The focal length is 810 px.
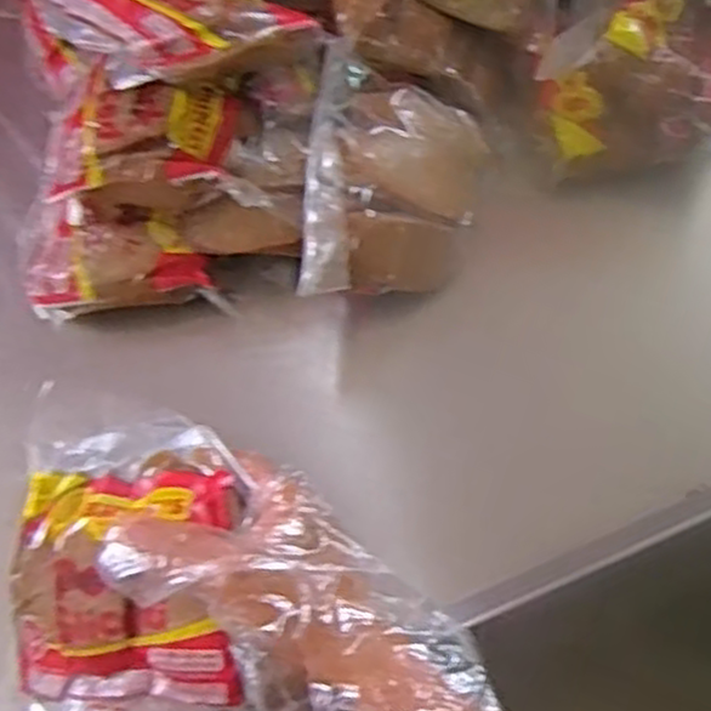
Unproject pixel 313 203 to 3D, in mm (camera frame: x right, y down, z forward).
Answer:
(-20, -82, 431)

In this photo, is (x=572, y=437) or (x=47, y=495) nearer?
(x=47, y=495)

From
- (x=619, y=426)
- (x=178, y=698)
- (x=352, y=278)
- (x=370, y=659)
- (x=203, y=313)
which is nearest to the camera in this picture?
(x=370, y=659)

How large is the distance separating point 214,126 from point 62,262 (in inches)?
4.66

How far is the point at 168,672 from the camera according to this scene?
1.279 feet

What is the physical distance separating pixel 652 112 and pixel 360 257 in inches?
7.76

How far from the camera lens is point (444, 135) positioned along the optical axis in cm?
45.3

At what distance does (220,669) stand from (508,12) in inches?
15.15

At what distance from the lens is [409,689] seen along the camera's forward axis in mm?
340

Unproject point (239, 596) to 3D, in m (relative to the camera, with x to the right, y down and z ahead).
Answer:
(-0.045, 0.099, 0.355)

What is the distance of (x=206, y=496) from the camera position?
1.311 feet

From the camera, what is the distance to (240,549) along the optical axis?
36.5 centimetres

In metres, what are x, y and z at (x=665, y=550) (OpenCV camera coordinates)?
(0.447, 0.276, 1.128)

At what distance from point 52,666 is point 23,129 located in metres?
0.324

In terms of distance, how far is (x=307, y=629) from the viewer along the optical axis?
353 mm

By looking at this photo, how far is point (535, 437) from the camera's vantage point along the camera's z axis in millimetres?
928

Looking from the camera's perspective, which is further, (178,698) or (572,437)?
(572,437)

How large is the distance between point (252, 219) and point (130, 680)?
23.7cm

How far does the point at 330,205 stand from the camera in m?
0.430

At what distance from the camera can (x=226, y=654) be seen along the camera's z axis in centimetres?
37.9

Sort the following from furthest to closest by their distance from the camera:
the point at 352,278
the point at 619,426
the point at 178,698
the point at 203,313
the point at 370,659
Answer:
the point at 619,426 > the point at 203,313 > the point at 352,278 > the point at 178,698 > the point at 370,659

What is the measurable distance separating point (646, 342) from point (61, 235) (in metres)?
0.626
